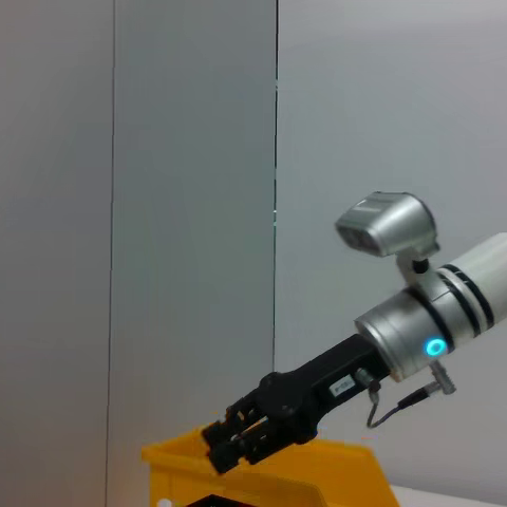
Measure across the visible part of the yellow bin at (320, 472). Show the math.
Actual size ≈ 22.3 cm
Edge pixels: (151, 468), (380, 468)
Size in the image = 380 - 151 = 229 px
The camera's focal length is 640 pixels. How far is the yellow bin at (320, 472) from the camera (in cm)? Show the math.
Distance from the camera = focal length · actual size / size in the image = 640 · 22.3 / 229 = 62.3 cm
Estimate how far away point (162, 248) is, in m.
0.755
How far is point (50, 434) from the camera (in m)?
0.604
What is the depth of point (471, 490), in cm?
88.2
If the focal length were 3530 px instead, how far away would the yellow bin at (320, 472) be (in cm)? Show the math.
Distance from the camera = focal length · actual size / size in the image = 3530 · 22.3 / 229 = 343.8 cm
